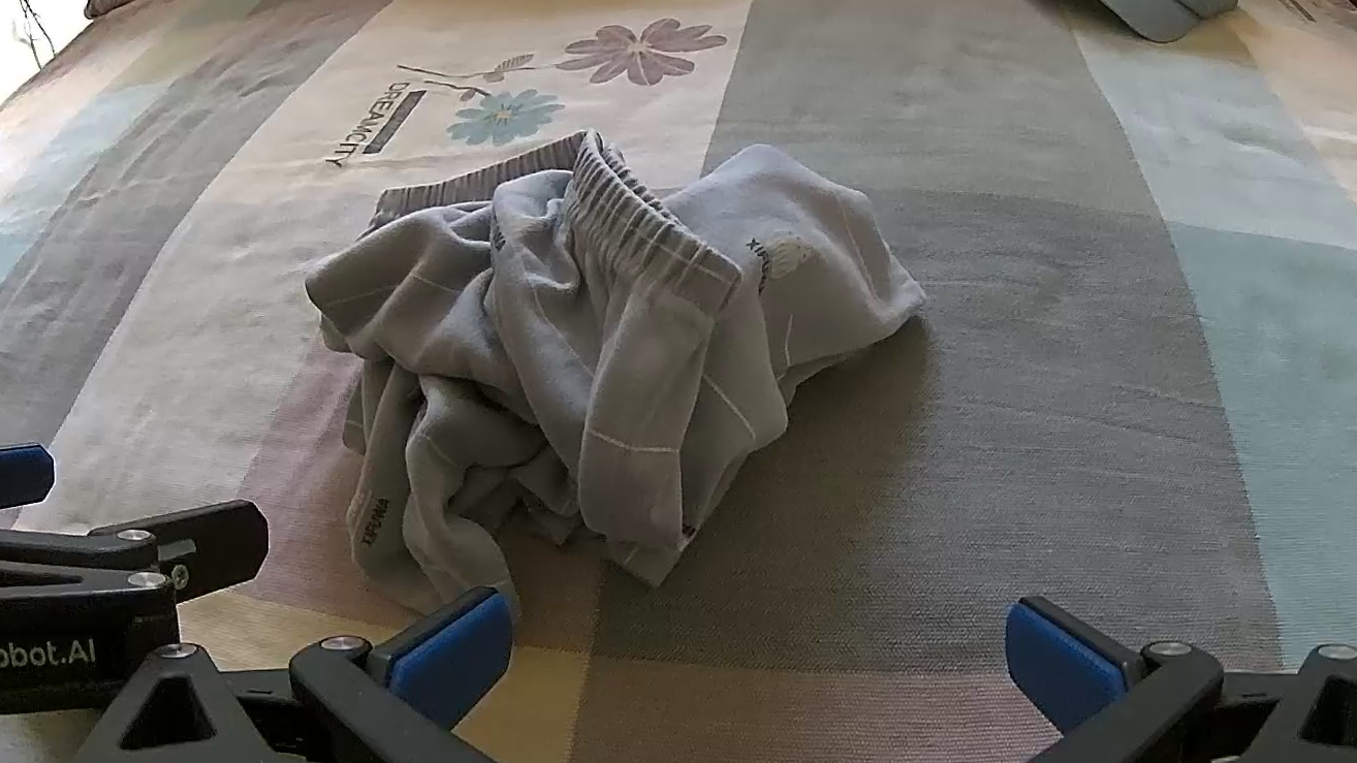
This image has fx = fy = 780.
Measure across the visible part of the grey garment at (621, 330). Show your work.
Actual span: about 14.8 cm
Opposite edges: (588, 132), (663, 576)
Span in the image = sqrt((663 - 588)^2 + (576 - 132)^2) = 450 px
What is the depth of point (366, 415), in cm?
24.1
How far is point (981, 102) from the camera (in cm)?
42.6
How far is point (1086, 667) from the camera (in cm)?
10.3
